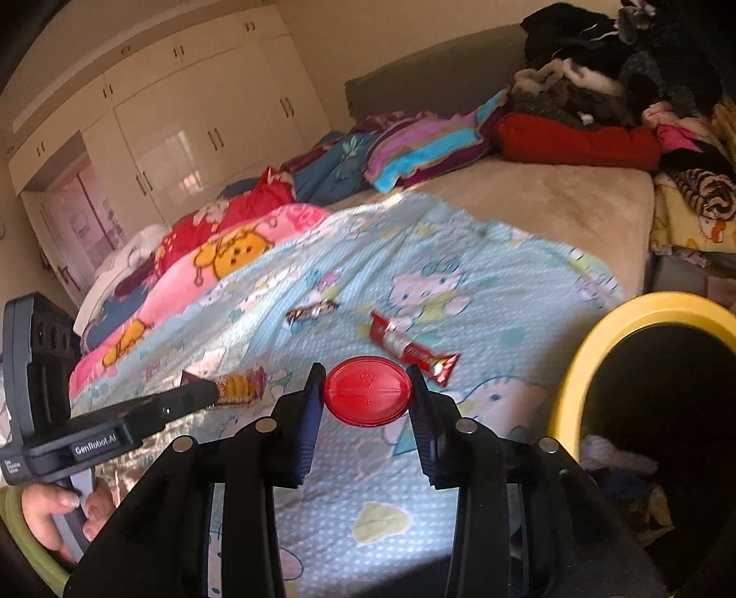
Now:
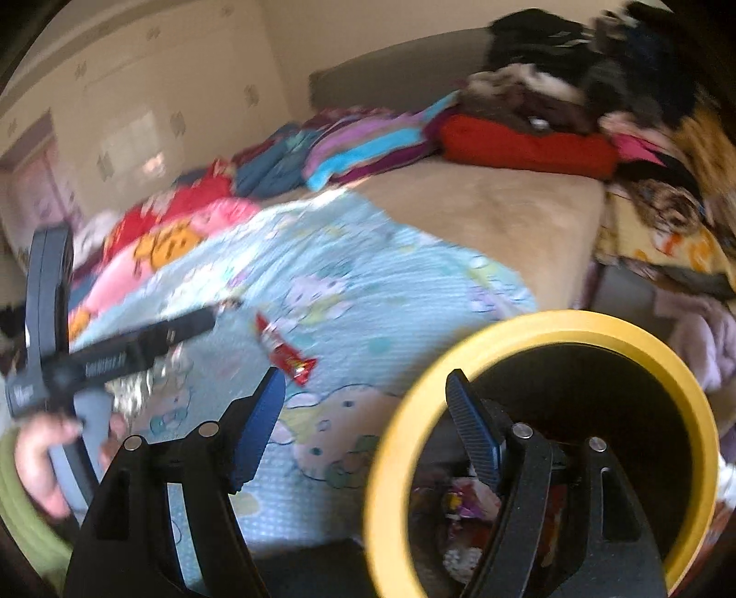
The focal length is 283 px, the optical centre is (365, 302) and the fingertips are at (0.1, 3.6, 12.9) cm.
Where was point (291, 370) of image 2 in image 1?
[429, 368]
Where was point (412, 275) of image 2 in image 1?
[523, 268]
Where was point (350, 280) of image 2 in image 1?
[461, 276]
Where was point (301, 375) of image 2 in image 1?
[442, 373]
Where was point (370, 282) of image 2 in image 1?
[482, 277]
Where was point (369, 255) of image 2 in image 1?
[474, 251]
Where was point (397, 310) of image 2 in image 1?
[519, 302]
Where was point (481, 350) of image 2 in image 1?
[608, 333]
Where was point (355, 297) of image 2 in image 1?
[470, 293]
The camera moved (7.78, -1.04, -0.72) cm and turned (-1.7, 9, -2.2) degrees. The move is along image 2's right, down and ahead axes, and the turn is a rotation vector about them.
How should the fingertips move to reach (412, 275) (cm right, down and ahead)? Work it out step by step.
Match in image 1: (523, 268)
Lens distortion: too large to triangulate
Estimated depth ≈ 30.1 cm
Right of the camera = (x - centre x) * depth / focal length = (412 - 365) * 30.1 / 283 = 5.0 cm
Down from the camera = (y - centre y) * depth / focal length = (275 - 302) * 30.1 / 283 = -2.9 cm
Offset = (right, down, depth) - fingertips = (5.0, -2.9, 30.1) - (0.1, 3.6, 12.9) = (4.9, -6.5, 17.2) cm
Is that point where the fingertips would close? no
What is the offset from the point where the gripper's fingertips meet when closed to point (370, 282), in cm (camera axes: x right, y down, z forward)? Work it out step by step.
Match in image 1: (482, 277)
Lens distortion: too large to triangulate
Estimated depth ≈ 31.3 cm
Right of the camera = (x - centre x) * depth / focal length = (370 - 365) * 31.3 / 283 = 0.6 cm
Down from the camera = (y - centre y) * depth / focal length = (282 - 302) * 31.3 / 283 = -2.2 cm
Offset = (right, down, depth) - fingertips = (0.6, -2.2, 31.3) - (0.1, 3.6, 12.9) = (0.5, -5.8, 18.4) cm
Is that point where the fingertips would close? no
